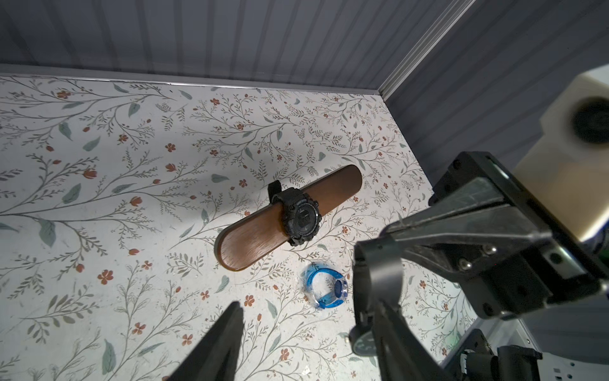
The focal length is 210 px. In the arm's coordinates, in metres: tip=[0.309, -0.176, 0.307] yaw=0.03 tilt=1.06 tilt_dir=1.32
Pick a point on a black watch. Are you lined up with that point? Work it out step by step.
Black watch: at (301, 218)
Spot straight below the gripper: (221, 319)
Error right in the image ≈ 0.054 m
Error up in the image ≈ 0.097 m
Image right, in the arm's axes = (cos(yaw), sin(yaw)) = (cos(0.03), sin(0.03)) = (1.000, 0.030)
Image up, in the arm's axes = (-sin(yaw), cos(yaw)) = (-0.030, 1.000)
Move = error right × image right + error up × image up = 0.054 × (1.000, 0.030) + 0.097 × (-0.030, 1.000) = (0.051, 0.099) m
Goal = tip + move = (0.309, -0.176) + (0.051, 0.099) = (0.360, -0.077) m
Length of the move = √(0.051² + 0.099²) = 0.111 m
Lined up (within 0.02 m)? 0.111 ≥ 0.02, so no
